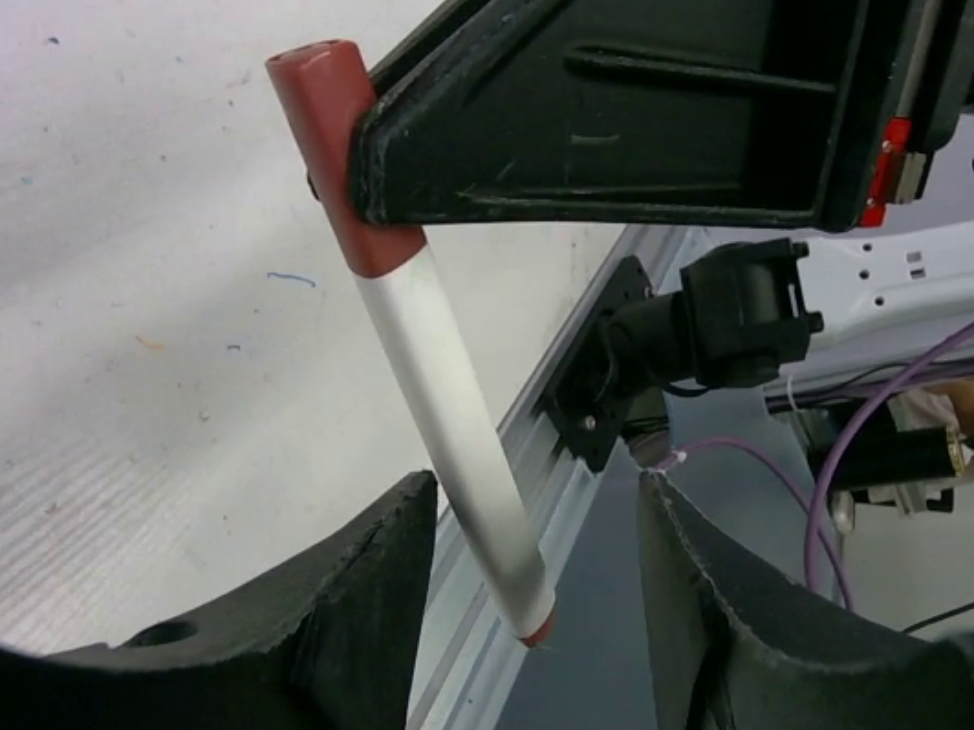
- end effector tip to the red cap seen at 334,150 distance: 81 millimeters
